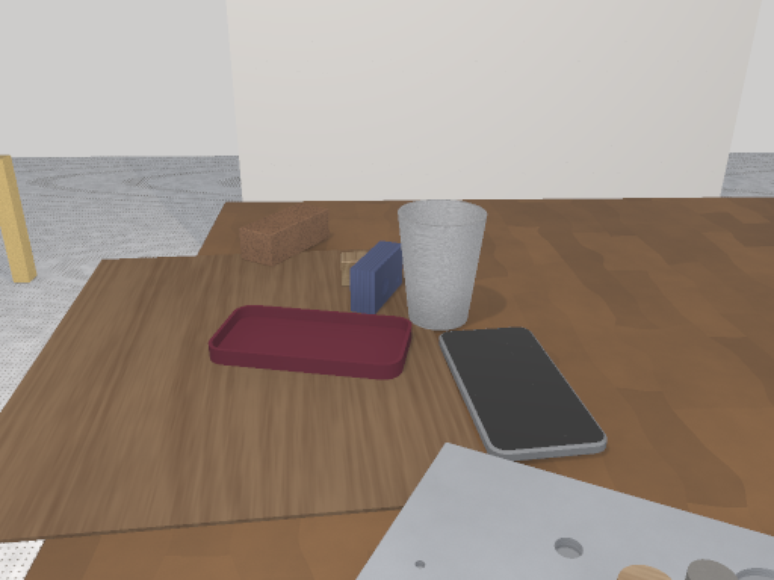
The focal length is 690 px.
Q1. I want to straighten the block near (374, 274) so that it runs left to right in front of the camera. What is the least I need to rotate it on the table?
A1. Around 70 degrees.

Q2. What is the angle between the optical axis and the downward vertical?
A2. Around 66 degrees.

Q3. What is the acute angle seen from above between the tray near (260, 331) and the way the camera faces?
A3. Around 81 degrees.

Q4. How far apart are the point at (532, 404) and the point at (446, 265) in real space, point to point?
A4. Around 13.3 cm.

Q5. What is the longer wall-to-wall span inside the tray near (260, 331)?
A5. Around 14.2 cm.

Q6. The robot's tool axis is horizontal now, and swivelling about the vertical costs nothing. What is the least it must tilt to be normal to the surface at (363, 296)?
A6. Around 0 degrees.

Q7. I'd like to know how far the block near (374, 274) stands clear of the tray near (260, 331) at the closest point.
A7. Around 2.3 cm.

